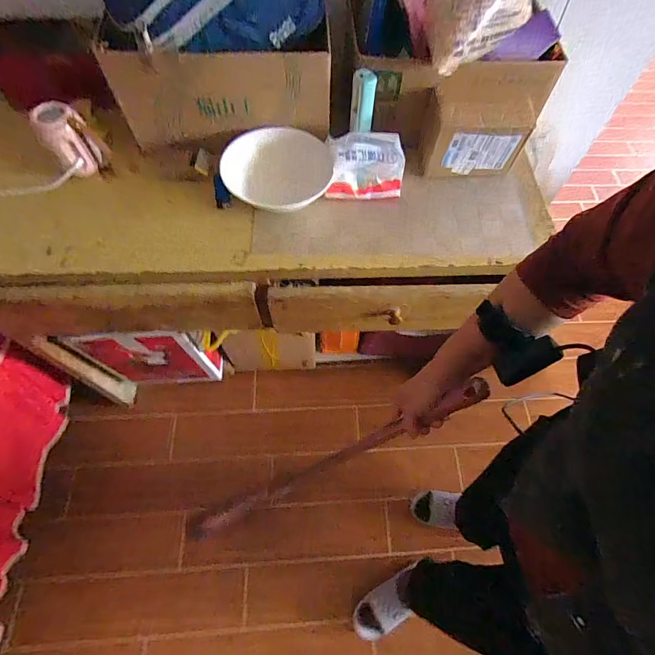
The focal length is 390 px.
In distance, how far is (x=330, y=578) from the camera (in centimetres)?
110.6

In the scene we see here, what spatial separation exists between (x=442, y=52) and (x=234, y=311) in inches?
21.81

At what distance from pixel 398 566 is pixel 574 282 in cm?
105.0

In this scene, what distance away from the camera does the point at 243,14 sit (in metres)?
0.633

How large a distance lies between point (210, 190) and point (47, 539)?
1.030m

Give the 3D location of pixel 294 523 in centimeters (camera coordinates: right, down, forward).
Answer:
(-9.6, 59.4, 115.5)

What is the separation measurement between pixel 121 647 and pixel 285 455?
2.024ft

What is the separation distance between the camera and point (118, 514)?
44.64 inches

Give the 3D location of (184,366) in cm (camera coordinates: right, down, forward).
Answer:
(-39.4, 11.2, 109.3)

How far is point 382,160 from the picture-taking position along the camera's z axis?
2.320 ft

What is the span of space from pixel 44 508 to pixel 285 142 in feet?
3.715

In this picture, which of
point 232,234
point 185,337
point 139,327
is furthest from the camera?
point 185,337

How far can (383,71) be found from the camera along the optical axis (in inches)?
26.84

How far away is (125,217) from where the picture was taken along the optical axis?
0.703 m

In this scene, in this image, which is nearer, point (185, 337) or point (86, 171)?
point (86, 171)

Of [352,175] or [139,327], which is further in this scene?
[139,327]

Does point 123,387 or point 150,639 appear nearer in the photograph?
point 150,639

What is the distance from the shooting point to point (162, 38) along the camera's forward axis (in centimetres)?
61.7

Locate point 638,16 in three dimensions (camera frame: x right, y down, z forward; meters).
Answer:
(0.698, -0.693, 0.852)

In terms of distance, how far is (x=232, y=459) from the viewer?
1.239 m

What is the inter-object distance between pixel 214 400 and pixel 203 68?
980mm

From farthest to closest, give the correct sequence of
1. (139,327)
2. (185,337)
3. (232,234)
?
(185,337)
(139,327)
(232,234)

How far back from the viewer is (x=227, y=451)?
1254 millimetres
